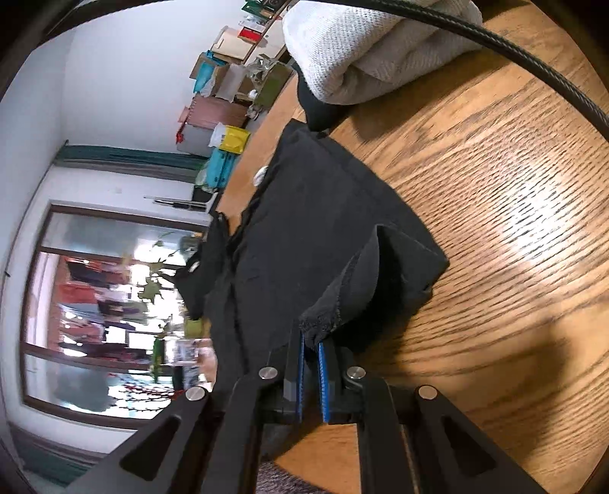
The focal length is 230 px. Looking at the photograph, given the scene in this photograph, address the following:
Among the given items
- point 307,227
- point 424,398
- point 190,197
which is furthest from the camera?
point 190,197

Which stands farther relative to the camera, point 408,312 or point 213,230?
point 213,230

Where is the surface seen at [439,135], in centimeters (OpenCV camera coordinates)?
(10.3, -10.1, 13.8)

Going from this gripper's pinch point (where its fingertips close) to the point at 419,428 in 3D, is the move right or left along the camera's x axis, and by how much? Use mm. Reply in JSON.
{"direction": "right", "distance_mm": 34}

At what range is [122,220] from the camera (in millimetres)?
2180

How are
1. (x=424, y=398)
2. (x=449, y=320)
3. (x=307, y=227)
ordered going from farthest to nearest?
(x=307, y=227) > (x=449, y=320) > (x=424, y=398)

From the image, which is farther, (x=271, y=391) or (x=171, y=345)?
(x=171, y=345)

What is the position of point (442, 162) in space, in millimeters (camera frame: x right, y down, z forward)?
(99, -76, 138)

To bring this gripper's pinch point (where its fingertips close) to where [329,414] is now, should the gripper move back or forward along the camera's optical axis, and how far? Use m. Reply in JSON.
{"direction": "back", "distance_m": 0.067}

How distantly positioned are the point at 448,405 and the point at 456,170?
14.5cm

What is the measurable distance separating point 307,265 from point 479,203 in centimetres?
18.2

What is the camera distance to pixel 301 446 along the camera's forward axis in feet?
0.747

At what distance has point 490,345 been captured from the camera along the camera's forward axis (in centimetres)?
10.1

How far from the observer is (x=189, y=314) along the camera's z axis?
664 millimetres

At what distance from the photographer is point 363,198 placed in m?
0.198

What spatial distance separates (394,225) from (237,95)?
2.242 meters

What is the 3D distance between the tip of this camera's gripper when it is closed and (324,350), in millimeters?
36

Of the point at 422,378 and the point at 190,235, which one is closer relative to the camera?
the point at 422,378

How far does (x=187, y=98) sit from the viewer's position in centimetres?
191.2

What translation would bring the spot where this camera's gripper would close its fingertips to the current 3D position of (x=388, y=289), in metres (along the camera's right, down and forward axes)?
(0.056, -0.021, 0.026)

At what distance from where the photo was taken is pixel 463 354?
115 millimetres

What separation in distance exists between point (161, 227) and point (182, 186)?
583 millimetres

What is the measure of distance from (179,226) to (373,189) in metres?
2.834

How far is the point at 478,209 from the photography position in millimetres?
116

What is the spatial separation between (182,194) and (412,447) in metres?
3.093

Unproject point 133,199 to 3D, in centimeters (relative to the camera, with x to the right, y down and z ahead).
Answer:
(-205.2, -81.4, 220.7)

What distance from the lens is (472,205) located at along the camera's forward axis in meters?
0.120
